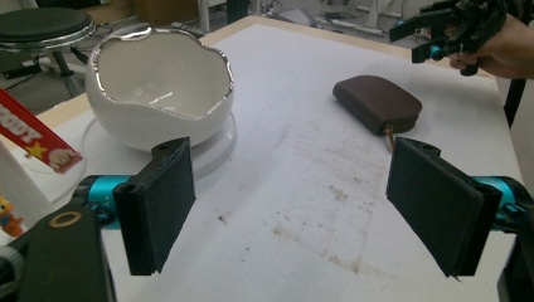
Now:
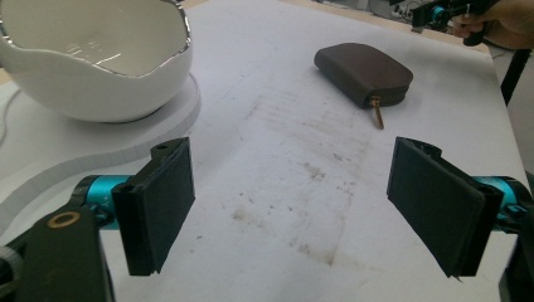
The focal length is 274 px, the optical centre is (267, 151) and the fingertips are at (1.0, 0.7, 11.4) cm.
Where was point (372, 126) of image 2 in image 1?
[387, 152]
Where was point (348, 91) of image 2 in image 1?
[363, 119]
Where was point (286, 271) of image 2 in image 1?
[320, 277]
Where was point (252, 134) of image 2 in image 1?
[283, 160]
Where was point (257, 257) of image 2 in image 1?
[295, 265]
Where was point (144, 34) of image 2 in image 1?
[192, 77]
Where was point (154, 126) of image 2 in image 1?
[201, 155]
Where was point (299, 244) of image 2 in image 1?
[329, 255]
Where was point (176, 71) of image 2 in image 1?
[223, 111]
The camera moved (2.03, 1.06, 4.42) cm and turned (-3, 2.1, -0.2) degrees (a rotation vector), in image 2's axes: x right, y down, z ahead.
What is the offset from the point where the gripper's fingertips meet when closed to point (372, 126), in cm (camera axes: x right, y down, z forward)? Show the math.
Same point in image 1: (387, 152)
Lens distortion: small
Corrected for the turn = (387, 152) rotated by (3, -2.1, 0.2) degrees = (375, 138)
Parallax in y = 138 − 126 = 12 px
Pixels from centre = 138 − 151 = -13 px
Depth = (focal length × move down − pixels from centre × move ahead) ÷ parallax = (274 × 1.06 − (-13) × 4.42) ÷ 12 = (290.44 − (-57.46)) ÷ 12 = 347.9 ÷ 12 = 29.0 cm
Right of the camera = (x − centre x) × depth ÷ focal length = (372 − 267) × 29.0 ÷ 274 = 11.1 cm
Down from the camera = (y − centre y) × depth ÷ focal length = (126 − 151) × 29.0 ÷ 274 = -2.6 cm
Offset = (right, down, depth) − fingertips = (11.1, -2.6, 29.0) − (1.0, 0.7, 11.4) = (10.1, -3.3, 17.6) cm
Would the fingertips close on that exact spot? no
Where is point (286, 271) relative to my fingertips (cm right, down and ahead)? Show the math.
Same point in image 1: (320, 277)
Lens distortion: small
Corrected for the turn = (320, 277) rotated by (3, -2.1, 0.2) degrees = (308, 259)
Parallax in x = 308 − 286 = 22 px
Pixels from centre = 308 − 267 = 41 px
Depth = (focal length × move right − pixels from centre × move ahead) ÷ parallax = (274 × 2.03 − 41 × 4.42) ÷ 22 = (556.22 − 181.22) ÷ 22 = 375 ÷ 22 = 17.0 cm
Right of the camera = (x − centre x) × depth ÷ focal length = (286 − 267) × 17.0 ÷ 274 = 1.2 cm
Down from the camera = (y − centre y) × depth ÷ focal length = (271 − 151) × 17.0 ÷ 274 = 7.4 cm
Offset = (right, down, depth) − fingertips = (1.2, 7.4, 17.0) − (1.0, 0.7, 11.4) = (0.2, 6.7, 5.6) cm
Would the fingertips close on that exact spot? no
